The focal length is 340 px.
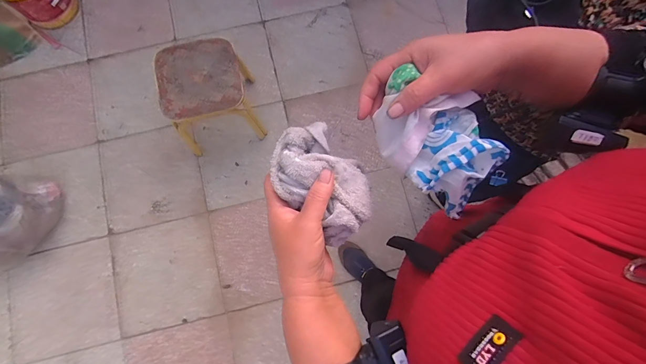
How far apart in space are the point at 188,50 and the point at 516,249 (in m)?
1.249

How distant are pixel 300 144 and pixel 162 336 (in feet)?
4.444

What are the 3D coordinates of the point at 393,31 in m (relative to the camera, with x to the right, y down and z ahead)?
(0.360, -0.764, 1.719)

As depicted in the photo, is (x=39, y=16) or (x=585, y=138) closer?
(x=585, y=138)

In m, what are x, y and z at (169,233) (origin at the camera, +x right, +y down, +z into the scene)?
(-0.654, 0.218, 1.436)

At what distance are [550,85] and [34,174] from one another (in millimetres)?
1885

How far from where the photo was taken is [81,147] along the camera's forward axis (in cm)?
151.0

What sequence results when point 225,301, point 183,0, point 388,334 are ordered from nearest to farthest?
point 388,334 → point 225,301 → point 183,0

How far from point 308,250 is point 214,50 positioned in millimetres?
1104

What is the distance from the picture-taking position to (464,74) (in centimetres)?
29.5

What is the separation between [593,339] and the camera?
0.172 m

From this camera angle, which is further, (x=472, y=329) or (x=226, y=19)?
(x=226, y=19)

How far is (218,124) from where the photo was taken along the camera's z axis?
1.542m

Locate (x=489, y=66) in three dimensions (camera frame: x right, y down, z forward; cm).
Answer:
(14.6, -10.1, 29.5)

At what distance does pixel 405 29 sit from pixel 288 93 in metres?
0.703

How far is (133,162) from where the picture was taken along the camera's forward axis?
4.895 feet

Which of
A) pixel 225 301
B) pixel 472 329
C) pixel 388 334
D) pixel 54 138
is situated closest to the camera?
pixel 472 329

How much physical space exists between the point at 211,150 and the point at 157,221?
0.380 metres

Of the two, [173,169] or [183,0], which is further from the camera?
[183,0]

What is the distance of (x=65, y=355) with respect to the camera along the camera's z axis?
1.350m

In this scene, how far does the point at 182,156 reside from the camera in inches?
58.87

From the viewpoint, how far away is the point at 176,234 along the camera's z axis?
56.53 inches

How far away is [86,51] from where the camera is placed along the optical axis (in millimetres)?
1637
